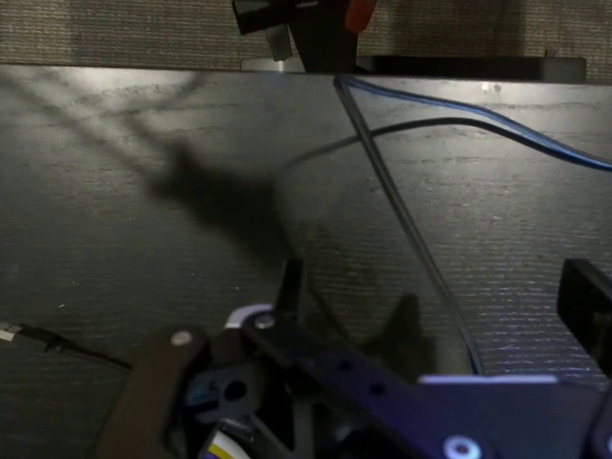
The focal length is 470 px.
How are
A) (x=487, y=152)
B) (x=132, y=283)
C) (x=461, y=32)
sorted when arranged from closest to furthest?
(x=487, y=152)
(x=132, y=283)
(x=461, y=32)

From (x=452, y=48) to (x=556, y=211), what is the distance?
78.1 cm

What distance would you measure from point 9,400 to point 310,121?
244 mm

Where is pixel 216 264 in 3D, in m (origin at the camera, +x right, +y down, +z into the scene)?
(-0.052, 0.020, 0.281)

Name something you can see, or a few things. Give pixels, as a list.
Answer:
- black cable [409, 225]

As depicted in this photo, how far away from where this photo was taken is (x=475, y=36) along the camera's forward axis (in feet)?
3.064

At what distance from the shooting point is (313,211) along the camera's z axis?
0.902 feet

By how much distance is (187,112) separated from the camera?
0.277 m

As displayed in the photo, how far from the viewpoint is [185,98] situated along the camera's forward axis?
277 millimetres

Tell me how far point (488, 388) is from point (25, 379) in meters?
0.292

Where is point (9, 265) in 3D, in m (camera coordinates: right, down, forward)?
(-0.172, 0.021, 0.291)

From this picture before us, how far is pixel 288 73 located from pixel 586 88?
17.3 centimetres

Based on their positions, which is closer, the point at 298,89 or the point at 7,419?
the point at 298,89

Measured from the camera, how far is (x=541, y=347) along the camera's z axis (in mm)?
270

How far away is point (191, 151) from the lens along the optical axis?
278 millimetres

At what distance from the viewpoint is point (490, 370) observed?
27.3 centimetres

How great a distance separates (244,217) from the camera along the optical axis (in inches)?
10.96

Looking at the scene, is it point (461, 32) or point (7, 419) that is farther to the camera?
point (461, 32)
